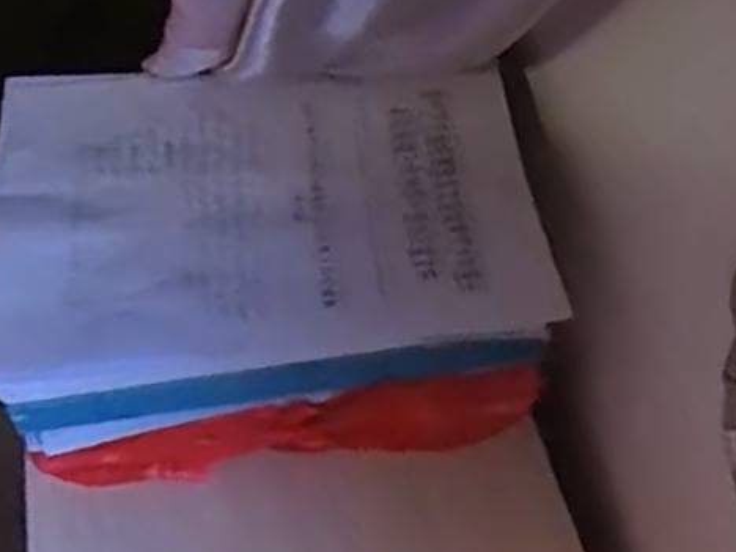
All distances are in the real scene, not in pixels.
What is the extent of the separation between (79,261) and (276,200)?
11.1cm

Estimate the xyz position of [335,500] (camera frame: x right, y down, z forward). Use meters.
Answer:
(-0.019, 0.137, 0.614)

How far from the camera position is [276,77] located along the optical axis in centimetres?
59.3

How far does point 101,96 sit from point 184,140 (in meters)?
0.06

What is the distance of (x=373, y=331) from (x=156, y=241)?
130mm

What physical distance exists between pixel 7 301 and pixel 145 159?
0.11 metres

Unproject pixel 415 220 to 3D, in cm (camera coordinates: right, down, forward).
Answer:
(2.7, -3.1, 56.7)

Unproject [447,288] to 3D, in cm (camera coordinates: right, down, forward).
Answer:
(4.3, 0.7, 54.2)

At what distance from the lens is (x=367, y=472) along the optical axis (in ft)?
2.03

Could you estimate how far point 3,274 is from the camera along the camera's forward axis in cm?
54.5

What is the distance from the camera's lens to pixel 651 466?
550mm

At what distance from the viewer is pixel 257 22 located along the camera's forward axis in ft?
1.45

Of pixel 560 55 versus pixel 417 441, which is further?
pixel 417 441

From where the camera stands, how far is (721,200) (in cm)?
48.9

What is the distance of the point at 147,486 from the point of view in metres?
0.60

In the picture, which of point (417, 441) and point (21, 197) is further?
point (417, 441)

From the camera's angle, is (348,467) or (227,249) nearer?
(227,249)

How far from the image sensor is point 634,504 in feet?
1.82

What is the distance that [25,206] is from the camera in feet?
1.85

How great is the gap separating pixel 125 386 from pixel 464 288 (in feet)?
0.61

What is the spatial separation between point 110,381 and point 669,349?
30.2 cm
